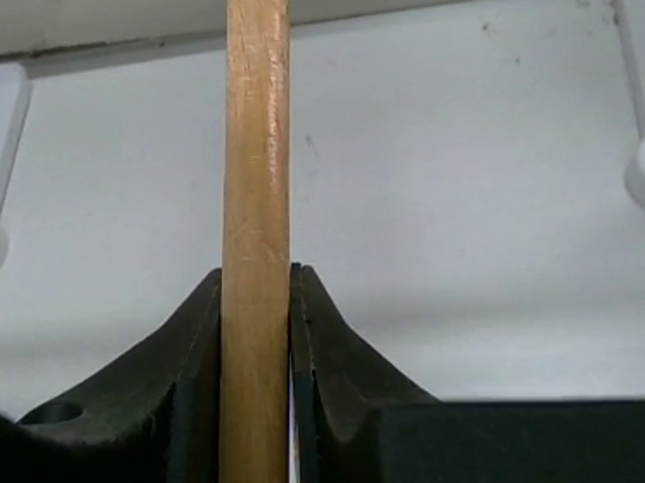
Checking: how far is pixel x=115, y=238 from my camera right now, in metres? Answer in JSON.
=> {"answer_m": 0.515}
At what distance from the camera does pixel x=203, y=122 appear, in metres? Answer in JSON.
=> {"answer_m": 0.563}
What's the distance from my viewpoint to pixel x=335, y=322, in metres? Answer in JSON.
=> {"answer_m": 0.110}
